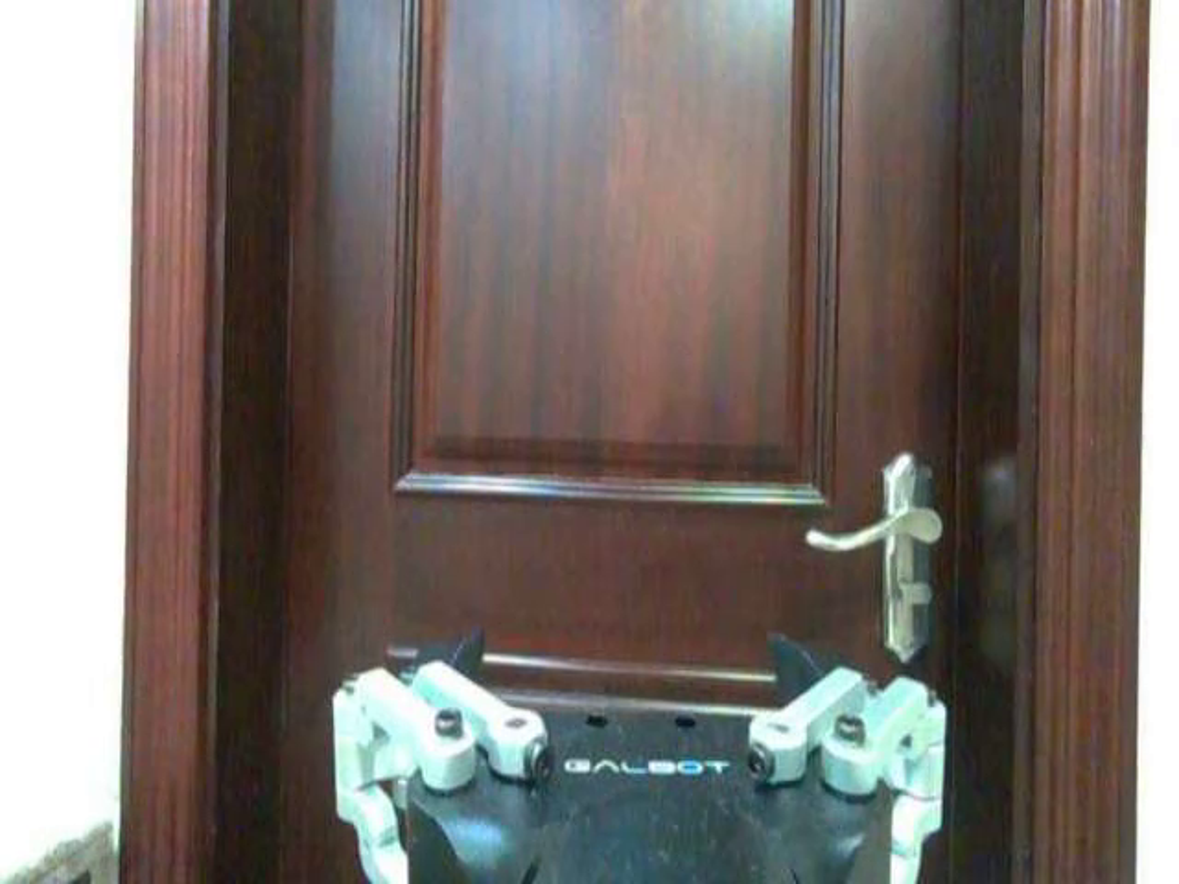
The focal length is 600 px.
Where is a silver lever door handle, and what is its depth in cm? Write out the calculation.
Position in the image: (918, 523)
Edges: (805, 536), (941, 522)
Size in pixels = √((941 - 805)² + (536 - 522)²) = 137 px
Real size ≈ 11.8 cm
Distance from the camera = focal length · real size / size in pixels = 600 · 11.8 / 137 = 51.7 cm
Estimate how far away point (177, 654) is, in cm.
50.3
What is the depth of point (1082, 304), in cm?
43.9
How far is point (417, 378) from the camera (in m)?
0.607
